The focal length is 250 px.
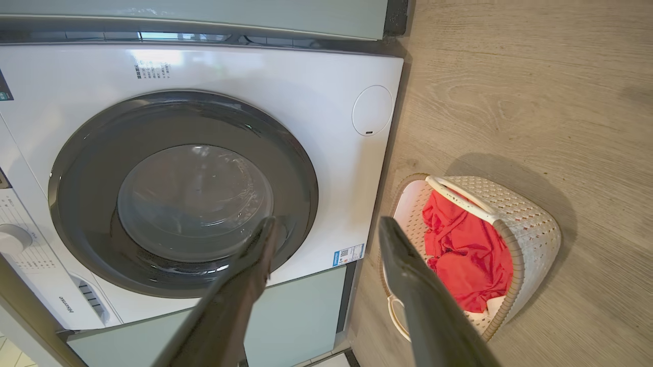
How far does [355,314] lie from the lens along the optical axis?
1056 millimetres

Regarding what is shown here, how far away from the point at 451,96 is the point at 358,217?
0.40m

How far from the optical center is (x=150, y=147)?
1.409 feet

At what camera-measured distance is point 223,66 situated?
1.414ft

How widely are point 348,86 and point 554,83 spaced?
34.0cm

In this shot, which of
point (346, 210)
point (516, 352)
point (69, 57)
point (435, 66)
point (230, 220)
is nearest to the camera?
point (69, 57)

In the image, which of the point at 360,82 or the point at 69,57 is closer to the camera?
the point at 69,57

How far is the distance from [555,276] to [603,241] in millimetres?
84

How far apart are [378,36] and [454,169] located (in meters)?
0.32

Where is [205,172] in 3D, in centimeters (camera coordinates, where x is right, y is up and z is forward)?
(-24.5, 2.0, 52.1)

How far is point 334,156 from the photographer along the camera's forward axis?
59.9 cm

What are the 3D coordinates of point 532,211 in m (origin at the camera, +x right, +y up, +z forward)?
(0.284, -0.040, 0.333)

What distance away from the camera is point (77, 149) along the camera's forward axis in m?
0.38

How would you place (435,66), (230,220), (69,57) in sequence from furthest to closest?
(230,220) > (435,66) > (69,57)

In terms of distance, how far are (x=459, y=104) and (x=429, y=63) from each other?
12.3 cm

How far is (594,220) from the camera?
0.31m

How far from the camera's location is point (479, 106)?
1.450 feet

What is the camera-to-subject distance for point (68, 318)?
0.54 m

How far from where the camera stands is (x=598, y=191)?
303 mm

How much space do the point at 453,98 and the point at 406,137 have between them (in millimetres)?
152

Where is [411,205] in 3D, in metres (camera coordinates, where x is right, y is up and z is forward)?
(0.163, -0.044, 0.469)

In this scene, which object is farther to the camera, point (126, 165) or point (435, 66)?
point (435, 66)

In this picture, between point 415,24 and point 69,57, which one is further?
point 415,24
